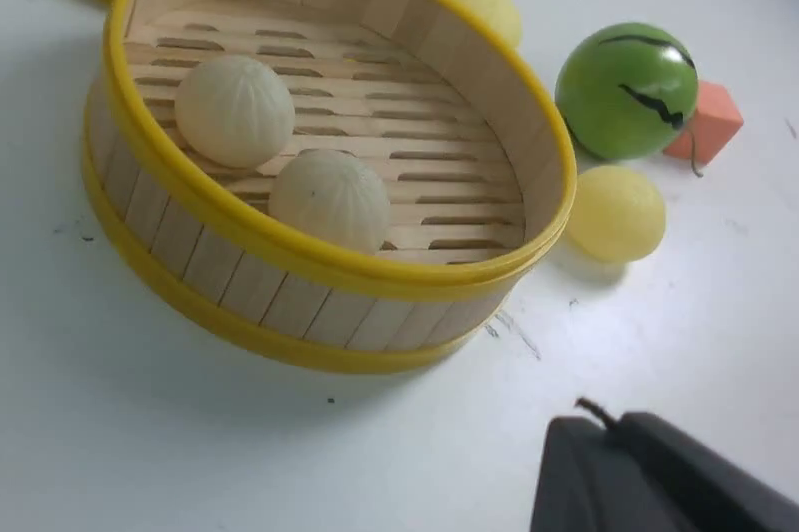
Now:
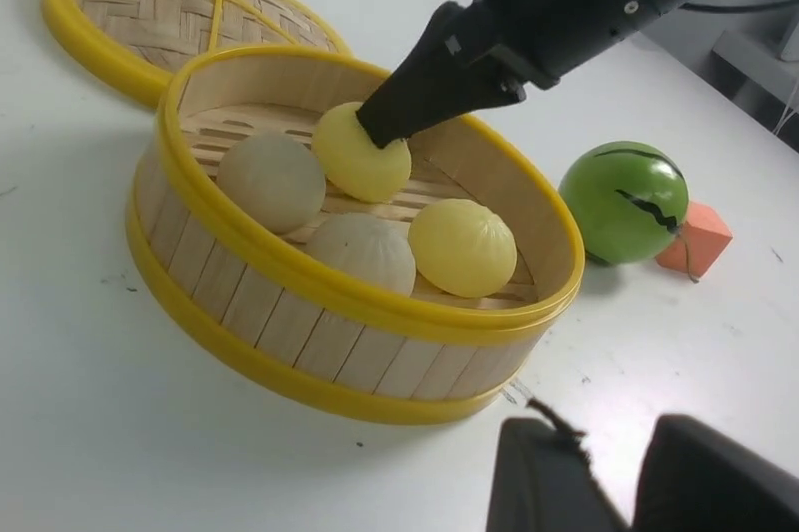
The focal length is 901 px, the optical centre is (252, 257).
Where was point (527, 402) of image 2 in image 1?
[509, 332]
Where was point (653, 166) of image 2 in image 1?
[660, 54]
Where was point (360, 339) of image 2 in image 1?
[328, 300]
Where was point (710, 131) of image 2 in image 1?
out of view
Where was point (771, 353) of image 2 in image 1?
[773, 247]
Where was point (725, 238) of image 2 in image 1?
[735, 124]
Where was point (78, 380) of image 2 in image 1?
[29, 353]
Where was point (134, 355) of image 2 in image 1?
[90, 317]
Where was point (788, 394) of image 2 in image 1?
[786, 295]
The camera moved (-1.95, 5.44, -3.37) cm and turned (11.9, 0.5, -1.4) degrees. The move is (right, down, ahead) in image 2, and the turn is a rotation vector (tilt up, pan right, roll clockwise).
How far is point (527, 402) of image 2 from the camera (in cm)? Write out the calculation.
Same point in image 1: (509, 332)
Lens distortion: small
Corrected for the turn = (509, 332) rotated by (-11.9, -0.5, 1.4) degrees = (506, 533)
Shift in y = 533 − 402 = 131 px
Pixels from centre = 533 − 257 = 276 px
Depth = (focal length × move down − pixels from centre × move ahead) ÷ shift = (901 × 5.44 − 276 × (-3.37)) ÷ 131 = (4901.44 − (-930.12)) ÷ 131 = 5831.56 ÷ 131 = 44.5 cm
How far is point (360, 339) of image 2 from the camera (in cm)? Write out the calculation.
Same point in image 1: (328, 300)
Lens distortion: small
Corrected for the turn = (328, 300) rotated by (-11.9, -0.5, 1.4) degrees = (319, 494)
Shift in y = 494 − 339 = 155 px
Pixels from centre = 494 − 257 = 237 px
Depth = (focal length × move down − pixels from centre × move ahead) ÷ shift = (901 × 5.44 − 237 × (-3.37)) ÷ 155 = (4901.44 − (-798.69)) ÷ 155 = 5700.13 ÷ 155 = 36.8 cm
